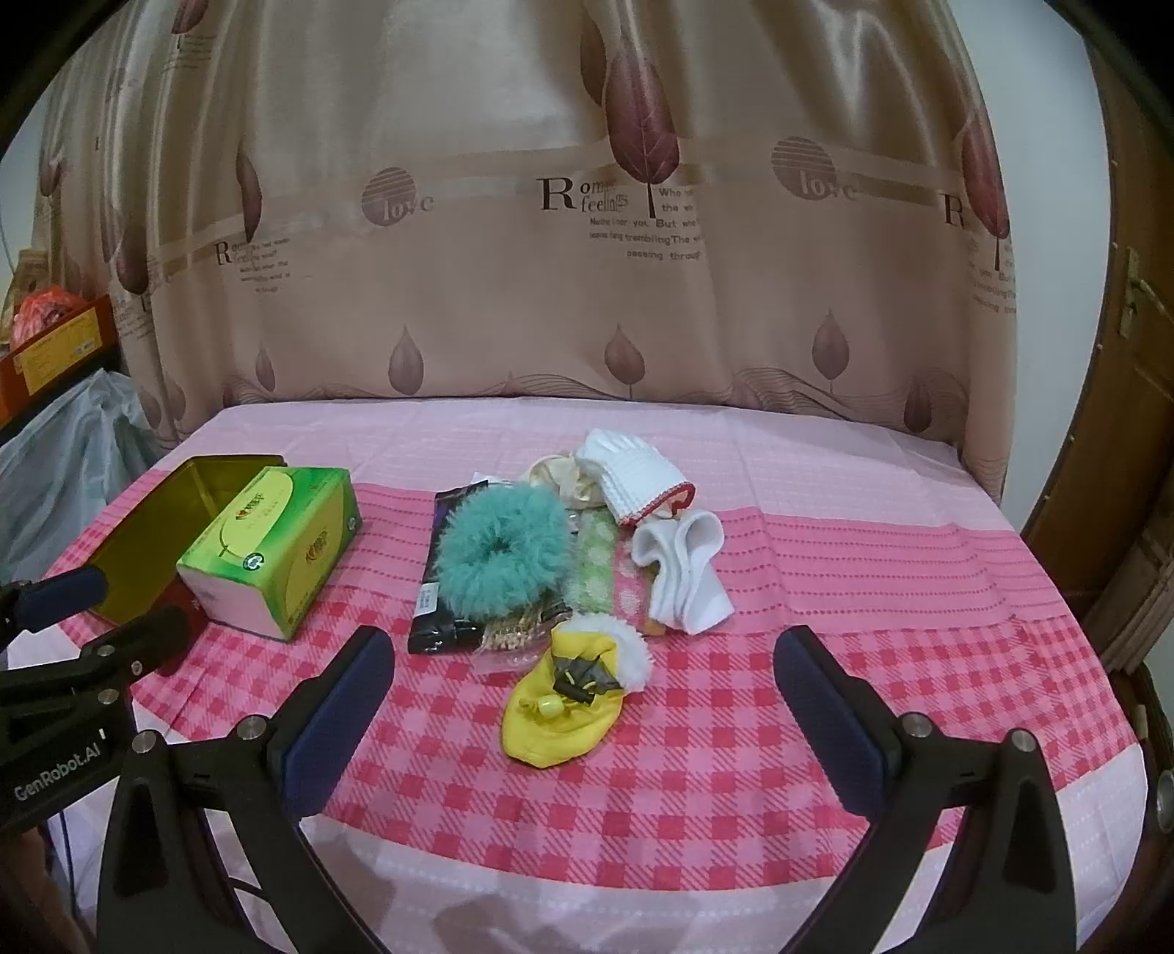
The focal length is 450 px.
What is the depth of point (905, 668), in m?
0.228
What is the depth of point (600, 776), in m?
0.191
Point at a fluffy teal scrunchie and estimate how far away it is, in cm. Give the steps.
Position in the image: (503, 561)
Endpoints: (496, 483), (509, 615)
Apparent size = √((509 - 496)² + (615 - 483)²) = 133 px
Actual size ≈ 7.9 cm
Distance from the camera = focal length × actual size / apparent size = 450 × 7.9 / 133 = 26.7 cm
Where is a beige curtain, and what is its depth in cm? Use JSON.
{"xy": [587, 257], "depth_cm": 45.7}
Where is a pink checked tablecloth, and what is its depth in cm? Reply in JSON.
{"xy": [722, 734], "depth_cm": 20.6}
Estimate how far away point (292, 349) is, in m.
0.560
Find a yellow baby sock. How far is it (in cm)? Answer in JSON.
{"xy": [565, 704], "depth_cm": 20.2}
